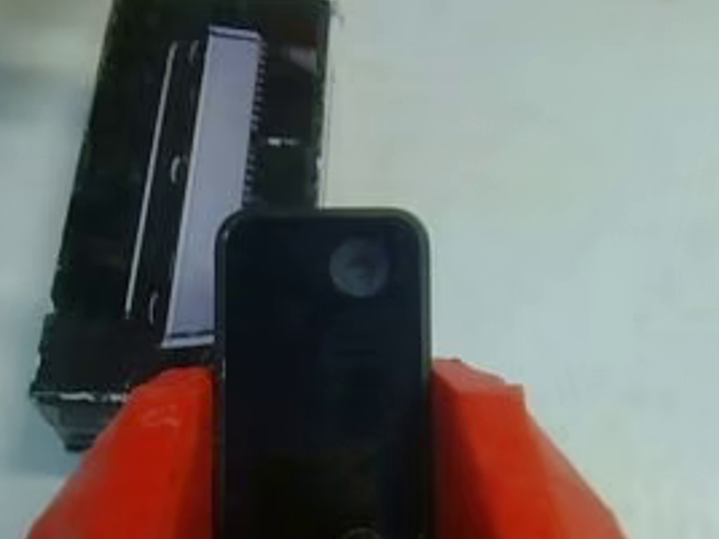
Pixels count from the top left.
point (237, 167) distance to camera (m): 0.185
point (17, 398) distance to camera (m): 0.175
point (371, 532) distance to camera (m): 0.103
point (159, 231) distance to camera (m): 0.173
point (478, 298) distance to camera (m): 0.195
